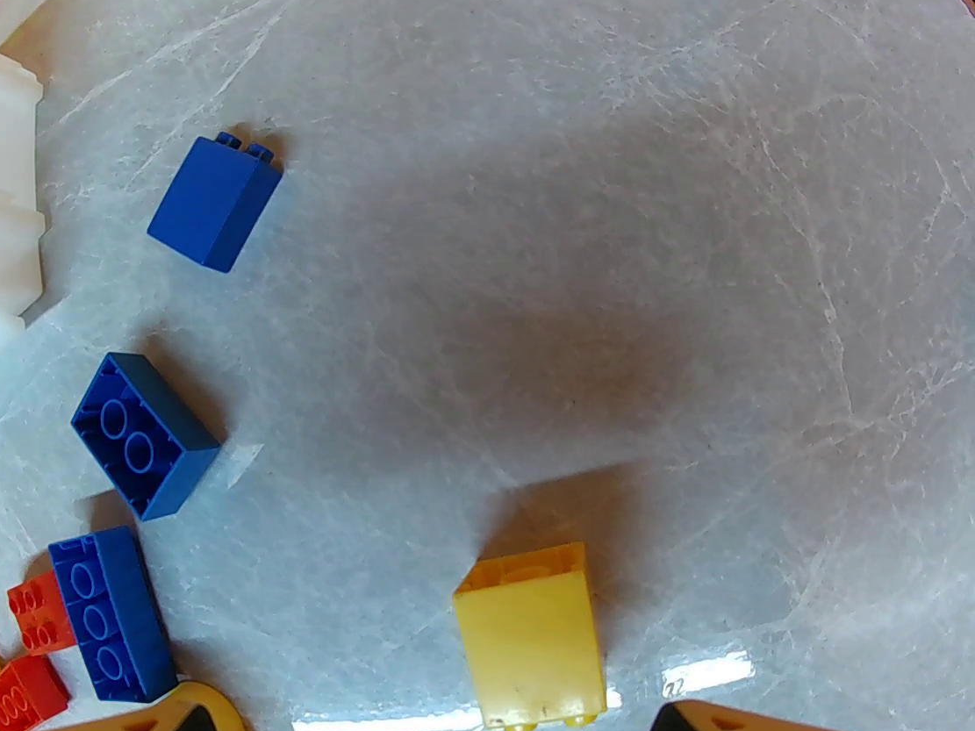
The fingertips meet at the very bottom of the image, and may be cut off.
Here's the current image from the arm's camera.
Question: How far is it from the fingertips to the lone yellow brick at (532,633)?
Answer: 46 millimeters away.

